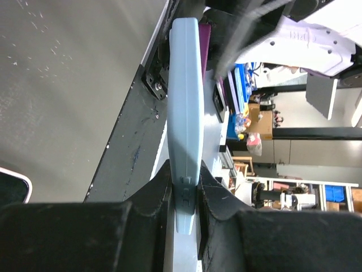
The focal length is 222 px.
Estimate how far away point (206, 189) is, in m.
0.093
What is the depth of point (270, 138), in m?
4.167
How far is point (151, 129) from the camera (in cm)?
38.5
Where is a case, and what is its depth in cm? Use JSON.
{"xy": [183, 102], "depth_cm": 7.1}
